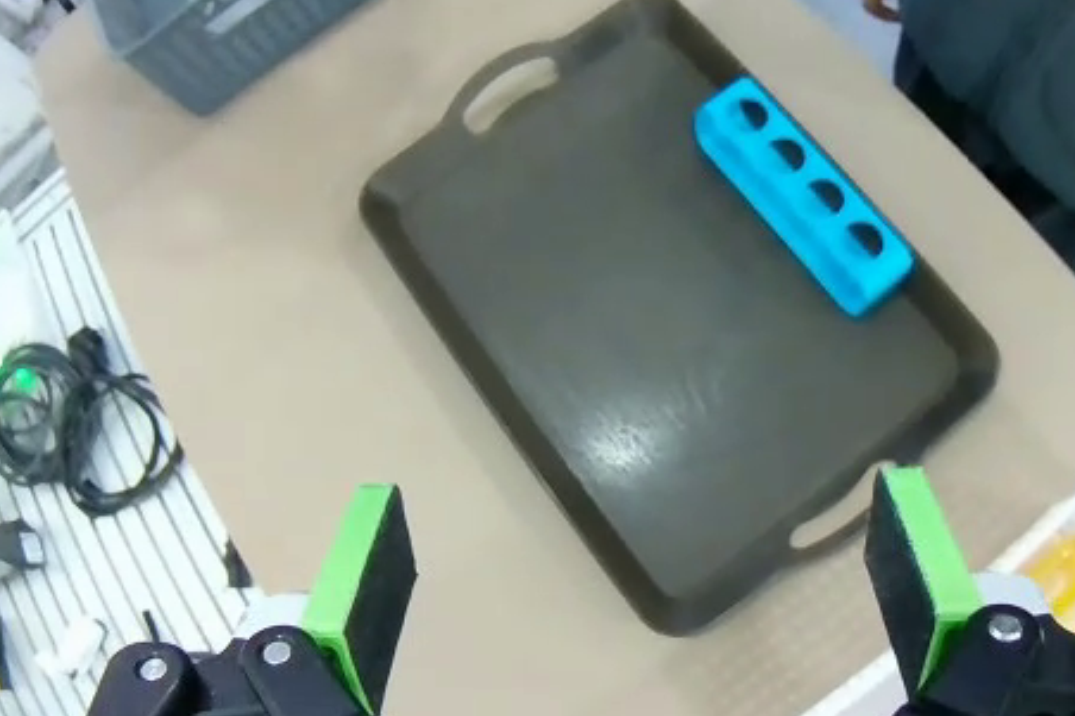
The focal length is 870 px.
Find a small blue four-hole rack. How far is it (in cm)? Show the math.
Pixel: (805, 196)
Opposite edges: (711, 97), (890, 293)
Size in pixels = √((890 − 711)² + (293 − 97)²) = 265 px
Actual size ≈ 17.5 cm
Depth = focal length × actual size ÷ size in pixels = 870 × 17.5 ÷ 265 = 57.5 cm
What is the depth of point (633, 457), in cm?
55.6
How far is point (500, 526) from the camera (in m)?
0.553
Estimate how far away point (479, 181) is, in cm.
63.4
